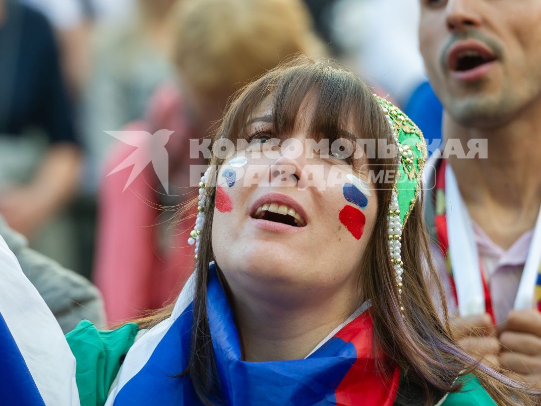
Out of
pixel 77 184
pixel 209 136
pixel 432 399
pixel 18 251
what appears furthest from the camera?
pixel 77 184

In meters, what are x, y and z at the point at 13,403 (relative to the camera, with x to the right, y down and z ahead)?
(-0.53, 0.42, 4.92)

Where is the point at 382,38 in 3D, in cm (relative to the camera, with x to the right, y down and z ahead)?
(51, -74, 1065)

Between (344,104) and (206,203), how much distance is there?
47cm

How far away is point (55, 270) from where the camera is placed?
21.1 feet

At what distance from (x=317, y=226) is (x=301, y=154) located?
17 cm

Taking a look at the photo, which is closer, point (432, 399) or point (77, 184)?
point (432, 399)

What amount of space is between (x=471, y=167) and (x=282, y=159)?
1465 mm

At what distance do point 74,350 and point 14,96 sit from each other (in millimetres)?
5611

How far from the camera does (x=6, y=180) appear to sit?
10840 millimetres

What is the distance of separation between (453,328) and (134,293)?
3.60 metres

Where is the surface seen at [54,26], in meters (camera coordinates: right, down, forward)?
(-1.08, -0.88, 11.83)

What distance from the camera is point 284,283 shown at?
5039 millimetres

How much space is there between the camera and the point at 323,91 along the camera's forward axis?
537cm

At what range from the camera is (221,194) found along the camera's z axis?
17.6 ft

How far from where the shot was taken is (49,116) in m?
11.2

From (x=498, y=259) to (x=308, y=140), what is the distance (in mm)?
1172

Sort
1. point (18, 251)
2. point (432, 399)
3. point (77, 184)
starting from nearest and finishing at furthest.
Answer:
point (432, 399) < point (18, 251) < point (77, 184)

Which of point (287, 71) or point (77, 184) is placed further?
point (77, 184)

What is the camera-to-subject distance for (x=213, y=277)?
550 cm

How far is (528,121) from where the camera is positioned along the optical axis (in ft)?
21.2

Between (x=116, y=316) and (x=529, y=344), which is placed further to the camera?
(x=116, y=316)

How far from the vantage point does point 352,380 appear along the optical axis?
5.07 meters
